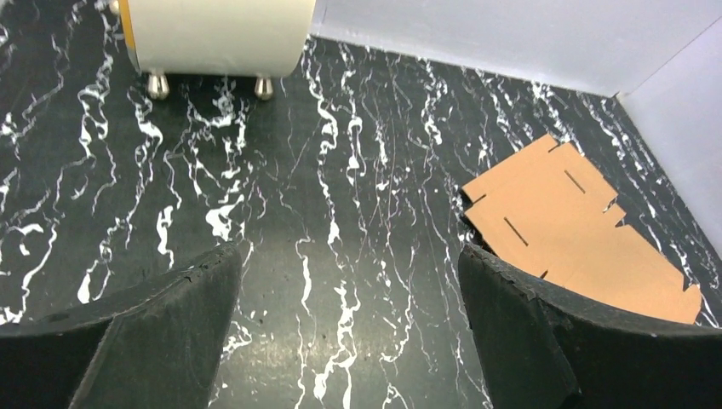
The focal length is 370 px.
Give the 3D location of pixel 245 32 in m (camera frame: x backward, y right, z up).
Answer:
(-0.368, -0.110, 0.176)

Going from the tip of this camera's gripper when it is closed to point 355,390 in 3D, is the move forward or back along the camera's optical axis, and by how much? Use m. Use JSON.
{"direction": "forward", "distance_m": 0.199}

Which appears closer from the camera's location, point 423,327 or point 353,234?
point 423,327

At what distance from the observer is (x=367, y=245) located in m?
0.432

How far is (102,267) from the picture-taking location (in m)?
0.332

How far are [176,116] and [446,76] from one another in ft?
1.501

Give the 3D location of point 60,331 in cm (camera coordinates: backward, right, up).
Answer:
(-6.1, -5.0, -2.1)

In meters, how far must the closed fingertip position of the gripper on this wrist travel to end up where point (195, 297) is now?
0.062

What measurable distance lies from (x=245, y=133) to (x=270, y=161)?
50 mm

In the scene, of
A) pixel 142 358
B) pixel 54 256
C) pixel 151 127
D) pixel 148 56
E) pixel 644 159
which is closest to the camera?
pixel 142 358

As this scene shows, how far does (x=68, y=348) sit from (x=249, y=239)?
0.337 metres

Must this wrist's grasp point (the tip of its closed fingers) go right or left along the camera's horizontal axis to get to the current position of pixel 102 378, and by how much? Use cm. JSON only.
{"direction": "left", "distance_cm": 4.5}

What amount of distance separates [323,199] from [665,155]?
78.1 centimetres

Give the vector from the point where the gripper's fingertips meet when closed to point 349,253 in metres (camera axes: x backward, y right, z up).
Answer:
(-0.270, -0.003, -0.034)

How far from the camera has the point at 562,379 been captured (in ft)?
0.250

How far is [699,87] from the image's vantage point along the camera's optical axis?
73.2 centimetres

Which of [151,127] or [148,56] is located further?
[151,127]

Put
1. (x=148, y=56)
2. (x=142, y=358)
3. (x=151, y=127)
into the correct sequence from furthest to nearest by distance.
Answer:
(x=151, y=127), (x=148, y=56), (x=142, y=358)

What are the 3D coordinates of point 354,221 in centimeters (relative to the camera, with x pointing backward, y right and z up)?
(-44.4, 0.0, -1.6)

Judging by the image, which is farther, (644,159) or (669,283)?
(644,159)

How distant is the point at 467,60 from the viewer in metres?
0.697

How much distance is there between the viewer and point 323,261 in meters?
0.405

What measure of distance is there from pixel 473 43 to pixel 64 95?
2.082ft

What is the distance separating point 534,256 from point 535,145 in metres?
0.226

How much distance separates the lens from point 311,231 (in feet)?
1.371

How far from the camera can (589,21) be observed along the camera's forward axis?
0.665 m

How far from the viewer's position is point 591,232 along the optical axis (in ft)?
1.876
